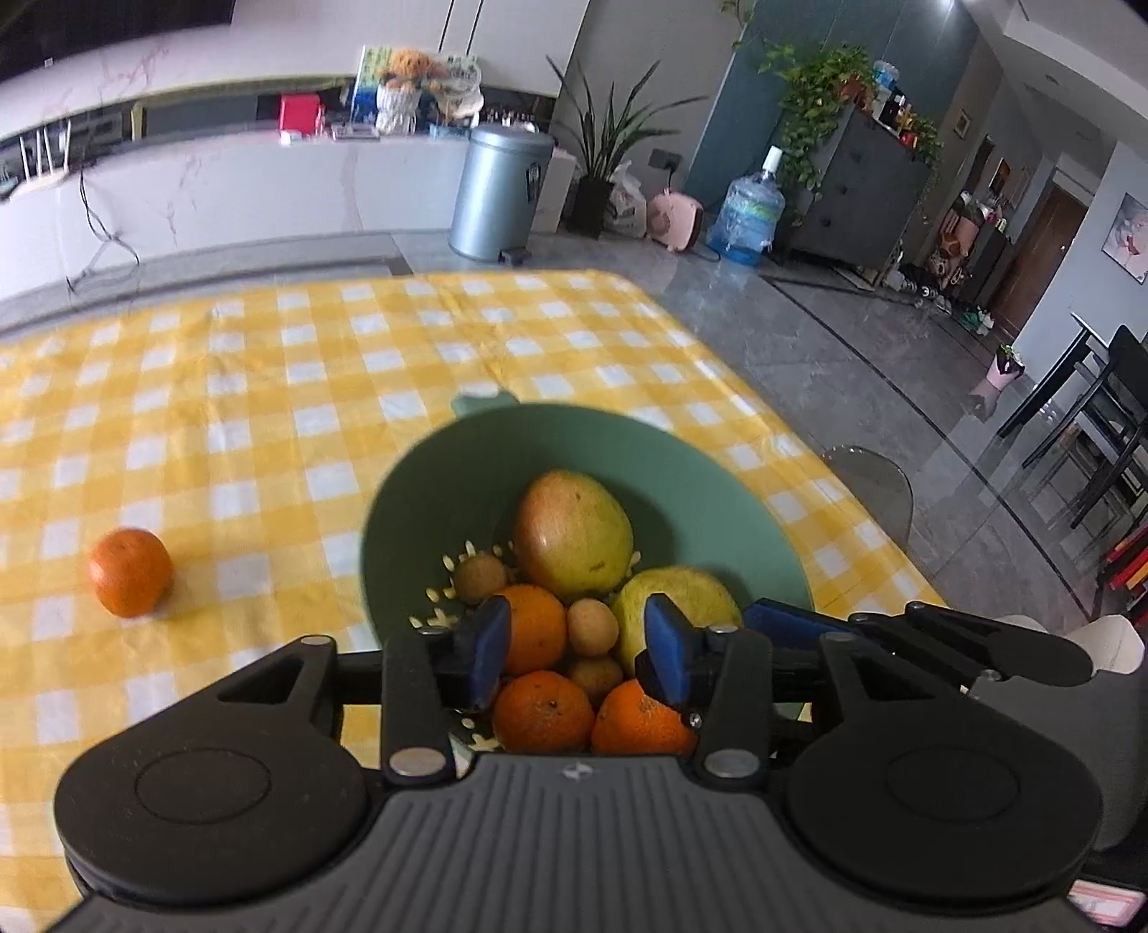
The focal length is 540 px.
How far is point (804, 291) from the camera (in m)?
2.319
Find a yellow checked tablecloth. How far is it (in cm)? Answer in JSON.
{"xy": [252, 402], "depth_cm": 32.4}
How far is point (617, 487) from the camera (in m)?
0.300
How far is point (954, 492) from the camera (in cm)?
142.3
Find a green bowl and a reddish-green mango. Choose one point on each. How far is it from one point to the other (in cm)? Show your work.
Green bowl: pixel (682, 460), depth ≈ 28.6 cm
Reddish-green mango: pixel (575, 535), depth ≈ 25.4 cm
Gap in the image plane ≈ 6.9 cm
Depth gap = 28.6 − 25.4 = 3.2 cm
Distance = √(gap in the image plane² + depth gap²) = √(6.9² + 3.2²) = 7.6 cm
